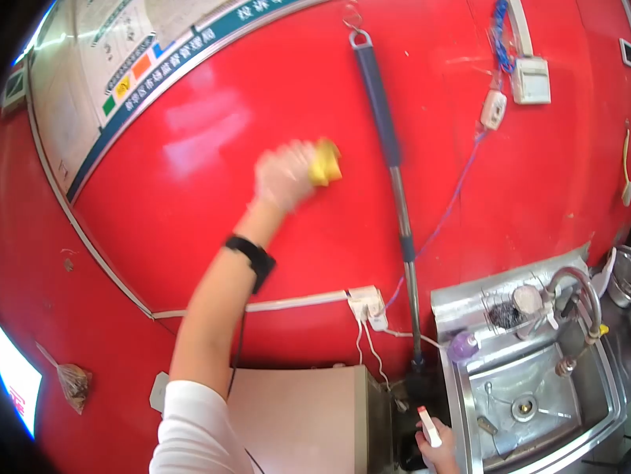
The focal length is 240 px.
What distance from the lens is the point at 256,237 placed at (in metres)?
0.367

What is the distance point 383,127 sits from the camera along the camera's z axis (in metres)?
0.324

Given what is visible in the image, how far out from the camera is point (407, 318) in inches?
26.12

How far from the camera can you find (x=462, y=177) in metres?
0.372

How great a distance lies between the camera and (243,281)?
0.994ft

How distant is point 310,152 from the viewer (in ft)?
1.129

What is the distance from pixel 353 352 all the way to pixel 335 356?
6.5 cm

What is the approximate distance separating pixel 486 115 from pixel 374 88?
0.643ft

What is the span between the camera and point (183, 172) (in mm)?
963

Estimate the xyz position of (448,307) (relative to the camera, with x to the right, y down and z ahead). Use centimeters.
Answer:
(38.6, 21.0, 61.4)

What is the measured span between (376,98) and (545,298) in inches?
22.93

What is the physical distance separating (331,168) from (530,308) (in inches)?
20.06

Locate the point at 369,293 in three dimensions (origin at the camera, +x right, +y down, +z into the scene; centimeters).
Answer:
(13.3, 14.3, 58.9)

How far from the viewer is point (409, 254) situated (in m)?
0.462

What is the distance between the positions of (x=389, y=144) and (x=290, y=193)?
168 millimetres

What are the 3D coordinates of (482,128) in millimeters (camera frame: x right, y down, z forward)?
(282, -190, 314)

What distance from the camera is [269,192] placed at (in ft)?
1.166
